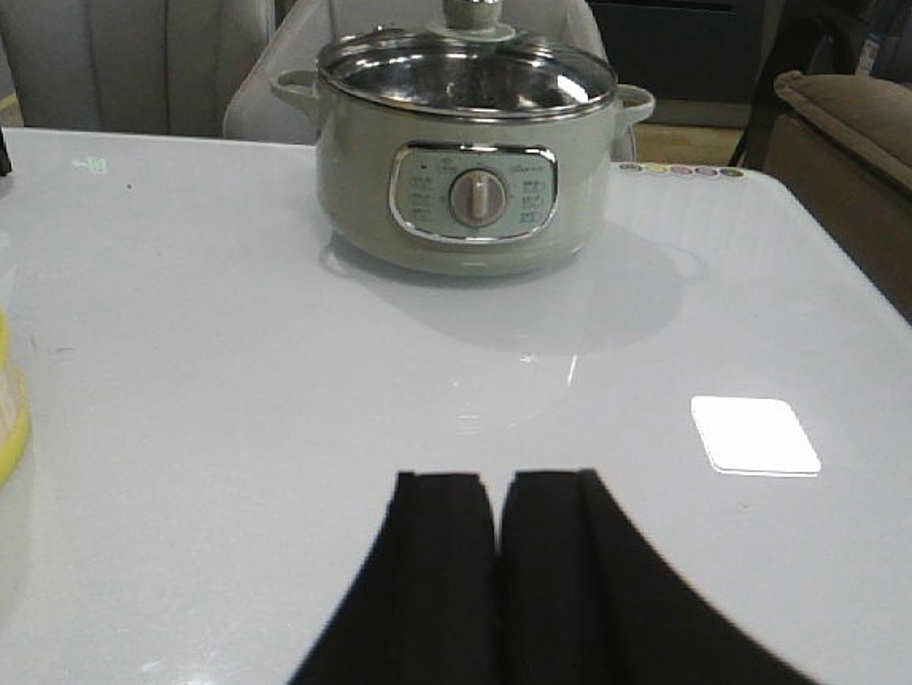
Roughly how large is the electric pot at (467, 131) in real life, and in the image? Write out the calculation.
Physical size ≈ 25.1 cm
Opposite edges: (324, 206), (613, 74)
Size in pixels = sqrt((613 - 324)^2 + (206 - 74)^2) = 318 px
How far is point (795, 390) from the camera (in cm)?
52.6
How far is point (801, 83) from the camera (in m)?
1.609
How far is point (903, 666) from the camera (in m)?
0.353
